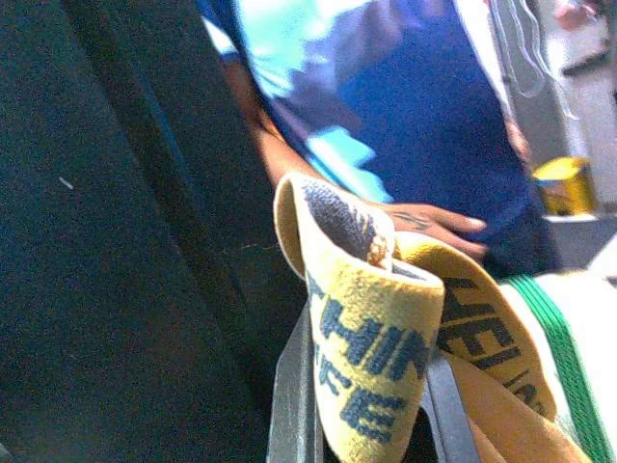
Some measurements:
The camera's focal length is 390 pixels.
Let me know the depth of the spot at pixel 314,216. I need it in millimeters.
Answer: 64
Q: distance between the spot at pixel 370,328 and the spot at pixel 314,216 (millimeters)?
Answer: 20
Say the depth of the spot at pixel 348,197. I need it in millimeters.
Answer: 71
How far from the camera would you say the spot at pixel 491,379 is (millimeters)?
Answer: 97
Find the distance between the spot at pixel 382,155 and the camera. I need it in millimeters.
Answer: 458
